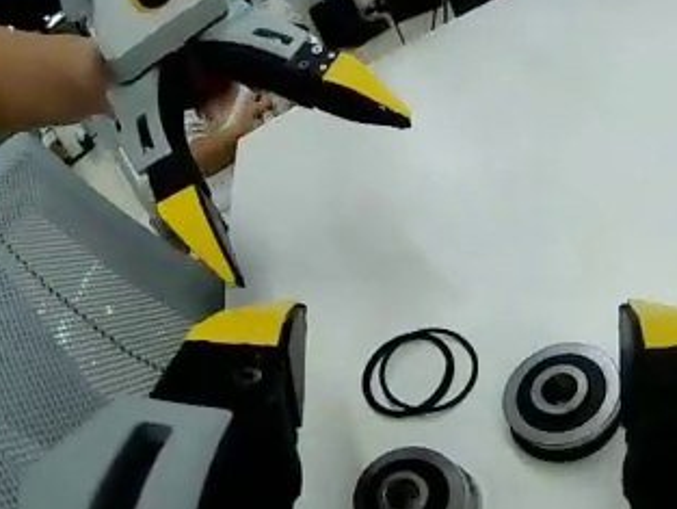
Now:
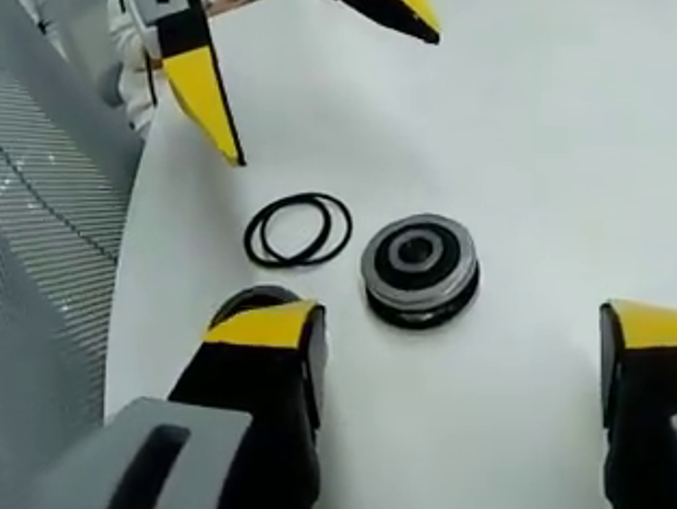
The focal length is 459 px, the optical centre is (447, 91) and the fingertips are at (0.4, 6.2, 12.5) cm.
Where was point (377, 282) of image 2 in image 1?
[523, 424]
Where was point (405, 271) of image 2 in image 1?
[553, 413]
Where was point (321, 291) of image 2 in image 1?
[458, 434]
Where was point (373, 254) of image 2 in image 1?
[514, 395]
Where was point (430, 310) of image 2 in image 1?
[581, 447]
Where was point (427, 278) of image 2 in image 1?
[576, 417]
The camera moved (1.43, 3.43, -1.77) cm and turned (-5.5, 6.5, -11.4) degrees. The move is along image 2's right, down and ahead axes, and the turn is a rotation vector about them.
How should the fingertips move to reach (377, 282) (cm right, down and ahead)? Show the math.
In image 1: (523, 424)
Lens distortion: too large to triangulate
Depth ~ 14.9 cm
Right of the camera ~ -2.4 cm
Down from the camera ~ 6.7 cm
Offset = (right, down, depth) - fingertips = (-2.4, 6.7, 14.9) - (0.4, 6.2, 12.5) = (-2.8, 0.5, 2.4) cm
Between the fingers? no
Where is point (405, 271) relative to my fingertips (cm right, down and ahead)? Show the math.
In image 1: (553, 413)
Lens distortion: too large to triangulate
Depth ~ 15.0 cm
Right of the camera ~ -1.5 cm
Down from the camera ~ 6.3 cm
Offset = (right, down, depth) - fingertips = (-1.5, 6.3, 15.0) - (0.4, 6.2, 12.5) = (-1.9, 0.1, 2.5) cm
Between the fingers? no
